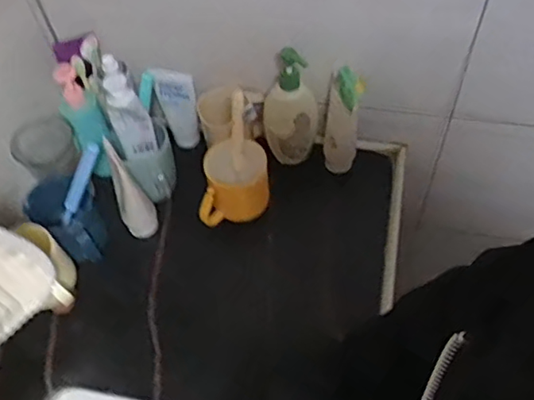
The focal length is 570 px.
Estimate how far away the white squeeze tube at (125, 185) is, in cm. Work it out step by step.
Edges: (102, 144), (158, 228)
Physical size ≈ 13.6 cm
Size in the image = √((158 − 102)² + (228 − 144)²) = 101 px
Distance from the camera = focal length × physical size / size in the image = 570 × 13.6 / 101 = 76.8 cm
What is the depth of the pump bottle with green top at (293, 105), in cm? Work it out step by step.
Edges: (289, 46), (289, 164)
Physical size ≈ 16.2 cm
Size in the image = 164 − 46 = 118 px
Distance from the camera = focal length × physical size / size in the image = 570 × 16.2 / 118 = 78.3 cm
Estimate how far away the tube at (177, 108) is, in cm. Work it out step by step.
Edges: (166, 69), (193, 148)
Physical size ≈ 12.3 cm
Size in the image = √((193 − 166)² + (148 − 69)²) = 83 px
Distance from the camera = focal length × physical size / size in the image = 570 × 12.3 / 83 = 84.5 cm
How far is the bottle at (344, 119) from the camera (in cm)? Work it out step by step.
Edges: (350, 68), (335, 174)
Physical size ≈ 14.9 cm
Size in the image = √((350 − 335)² + (174 − 68)²) = 107 px
Distance from the camera = focal length × physical size / size in the image = 570 × 14.9 / 107 = 79.4 cm
